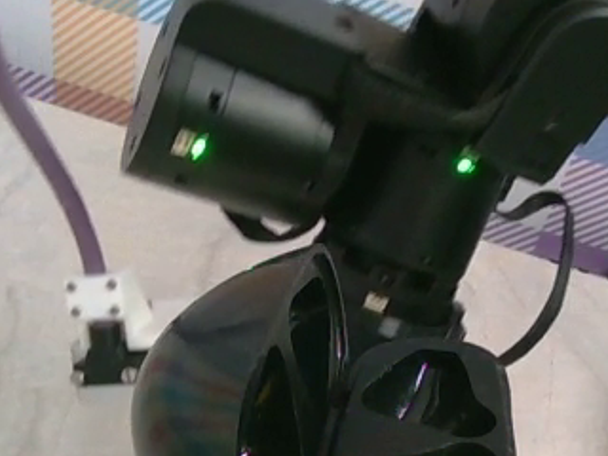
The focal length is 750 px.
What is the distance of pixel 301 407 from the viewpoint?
7.8 cm

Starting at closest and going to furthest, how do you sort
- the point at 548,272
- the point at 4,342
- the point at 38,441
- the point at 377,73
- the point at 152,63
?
the point at 377,73 → the point at 152,63 → the point at 38,441 → the point at 4,342 → the point at 548,272

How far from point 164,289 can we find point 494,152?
0.38m

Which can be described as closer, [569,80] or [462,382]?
[462,382]

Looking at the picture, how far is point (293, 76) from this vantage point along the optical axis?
0.726ft

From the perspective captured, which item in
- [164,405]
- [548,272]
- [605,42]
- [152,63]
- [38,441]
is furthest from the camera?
[548,272]

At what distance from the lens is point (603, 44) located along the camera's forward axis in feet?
0.64

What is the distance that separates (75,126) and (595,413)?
1.691 feet

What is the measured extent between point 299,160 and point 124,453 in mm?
274

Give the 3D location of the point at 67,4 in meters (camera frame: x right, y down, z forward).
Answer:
(-0.226, -0.216, 0.773)

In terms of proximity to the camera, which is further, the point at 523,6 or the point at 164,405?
the point at 523,6

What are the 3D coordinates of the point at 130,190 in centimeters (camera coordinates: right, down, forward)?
(-14.2, -3.0, 64.8)

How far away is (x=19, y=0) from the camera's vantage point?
2.582 feet

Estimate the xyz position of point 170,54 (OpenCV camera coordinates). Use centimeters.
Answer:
(-3.6, -4.7, 21.3)

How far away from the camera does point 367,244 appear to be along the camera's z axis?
9.80 inches

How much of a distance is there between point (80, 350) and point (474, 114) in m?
0.16

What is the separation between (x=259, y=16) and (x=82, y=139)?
1.717ft

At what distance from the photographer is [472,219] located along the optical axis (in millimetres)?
248

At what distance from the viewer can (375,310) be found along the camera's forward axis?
250 mm

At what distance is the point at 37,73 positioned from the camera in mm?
823

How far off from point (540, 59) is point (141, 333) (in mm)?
163

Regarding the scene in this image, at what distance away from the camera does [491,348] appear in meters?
0.56
